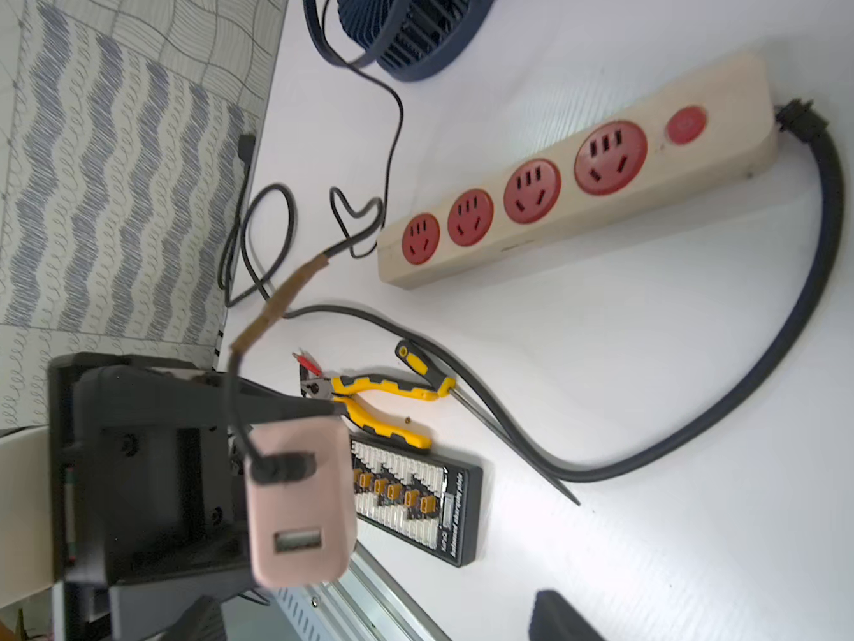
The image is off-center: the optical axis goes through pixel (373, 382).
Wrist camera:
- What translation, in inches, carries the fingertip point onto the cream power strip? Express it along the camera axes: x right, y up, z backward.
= [6.2, 6.3, -4.6]
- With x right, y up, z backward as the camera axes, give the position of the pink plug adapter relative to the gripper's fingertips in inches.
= [-0.8, 0.7, -0.7]
